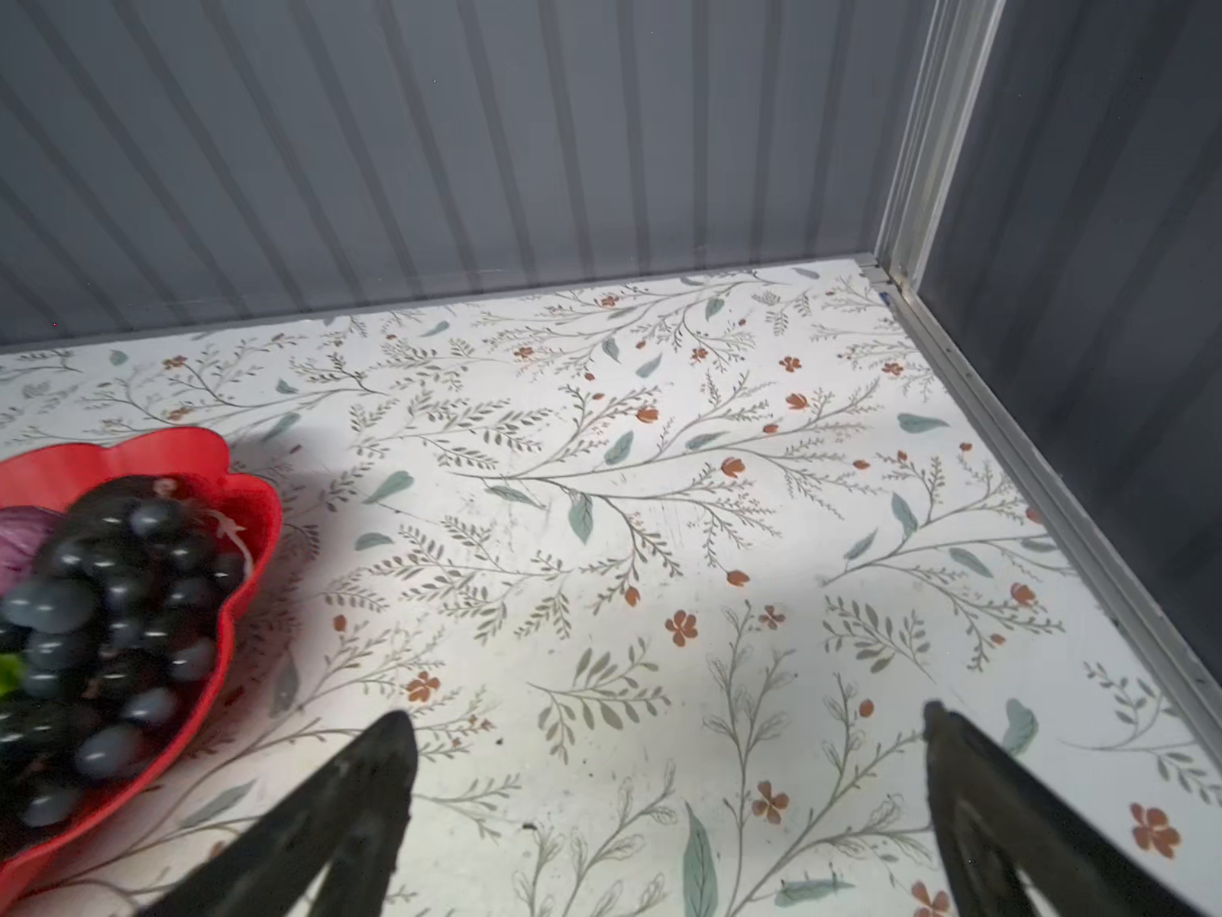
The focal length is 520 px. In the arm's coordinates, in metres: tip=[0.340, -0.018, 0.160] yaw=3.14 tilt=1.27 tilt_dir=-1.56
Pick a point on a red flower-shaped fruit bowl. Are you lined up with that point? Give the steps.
Red flower-shaped fruit bowl: pixel (86, 463)
Spot straight below the gripper: (682, 883)
Gap right in the picture ≈ -0.341 m
Gap up in the picture ≈ 0.177 m
Picture right, in the arm's axes = (cos(yaw), sin(yaw)) = (cos(3.14), sin(3.14)) = (-1.000, 0.002)
Picture up, in the arm's axes = (-sin(yaw), cos(yaw)) = (-0.002, -1.000)
Move = gap right · picture right + gap up · picture up = -0.341 · (-1.000, 0.002) + 0.177 · (-0.002, -1.000) = (0.341, -0.178) m
Goal = tip + move = (0.340, -0.018) + (0.341, -0.178) = (0.681, -0.196) m
Distance to move = √(0.341² + (-0.178)²) = 0.385 m
Lined up (within 0.02 m)? 0.385 ≥ 0.02, so no
